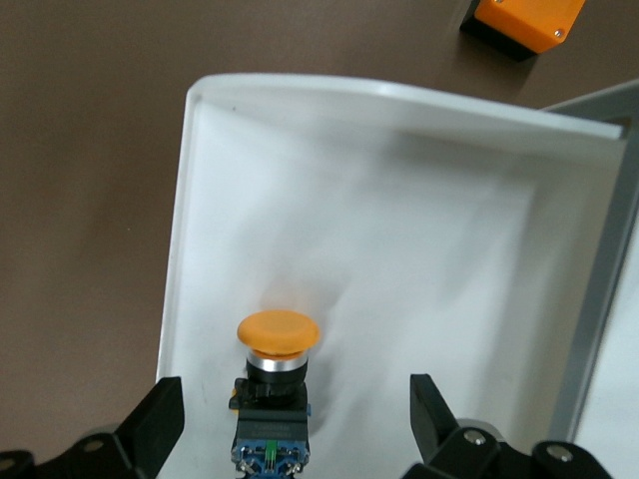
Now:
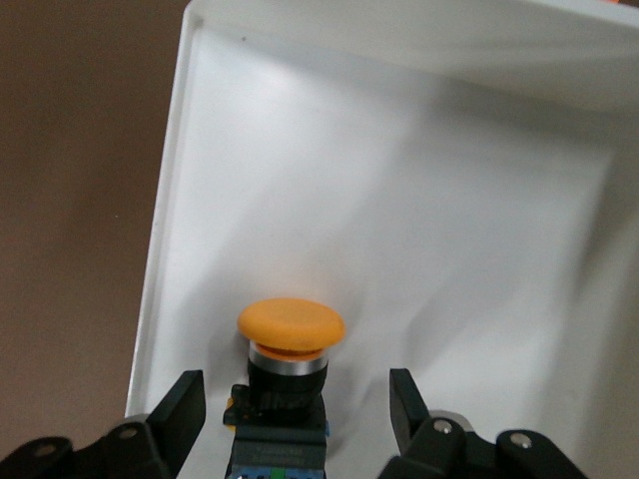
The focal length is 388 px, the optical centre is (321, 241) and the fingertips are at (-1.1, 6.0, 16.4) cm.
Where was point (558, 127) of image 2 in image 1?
[490, 164]
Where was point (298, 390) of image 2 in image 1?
[284, 382]
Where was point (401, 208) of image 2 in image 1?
[364, 234]
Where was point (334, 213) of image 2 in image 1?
[311, 241]
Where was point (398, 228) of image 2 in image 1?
[363, 249]
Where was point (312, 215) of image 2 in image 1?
[293, 243]
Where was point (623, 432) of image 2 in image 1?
[548, 400]
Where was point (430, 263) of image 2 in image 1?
[389, 275]
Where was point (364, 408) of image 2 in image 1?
[341, 393]
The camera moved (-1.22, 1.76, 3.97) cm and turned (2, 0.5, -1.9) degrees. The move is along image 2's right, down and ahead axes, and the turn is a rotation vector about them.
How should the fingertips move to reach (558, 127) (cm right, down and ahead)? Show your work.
In image 1: (490, 164)
Lens distortion: small
With the camera's turn undone = (490, 164) rotated by (-2, -0.5, 1.9) degrees = (487, 184)
Parallax in x = 487 − 558 = -71 px
Pixels from centre = 487 − 321 = 166 px
Depth = (focal length × move right − pixels from centre × move ahead) / parallax = (388 × (-1.22) − 166 × 3.97) / (-71) = (-473.36 − 659.02) / (-71) = -1132.38 / (-71) = 15.9 cm
Right of the camera = (x − centre x) × depth / focal length = (558 − 321) × 15.9 / 388 = 9.7 cm
Down from the camera = (y − centre y) × depth / focal length = (127 − 241) × 15.9 / 388 = -4.7 cm
Offset = (right, down, depth) − fingertips = (9.7, -4.7, 15.9) − (-1.1, 6.0, 16.4) = (10.8, -10.7, -0.5) cm
If I closed now, would that point be between the fingertips? no
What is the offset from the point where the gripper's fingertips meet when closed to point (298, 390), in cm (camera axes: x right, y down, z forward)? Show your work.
In image 1: (284, 382)
Lens distortion: small
With the camera's turn undone = (284, 382) rotated by (-2, -0.5, 1.9) degrees = (275, 396)
Parallax in x = 275 − 298 = -23 px
Pixels from centre = 275 − 321 = -46 px
Depth = (focal length × move right − pixels from centre × move ahead) / parallax = (388 × (-1.22) − (-46) × 3.97) / (-23) = (-473.36 − (-182.62)) / (-23) = -290.74 / (-23) = 12.6 cm
Right of the camera = (x − centre x) × depth / focal length = (298 − 321) × 12.6 / 388 = -0.7 cm
Down from the camera = (y − centre y) × depth / focal length = (390 − 241) × 12.6 / 388 = 4.8 cm
Offset = (right, down, depth) − fingertips = (-0.7, 4.8, 12.6) − (-1.1, 6.0, 16.4) = (0.4, -1.2, -3.8) cm
If I closed now, would that point be between the fingertips? maybe
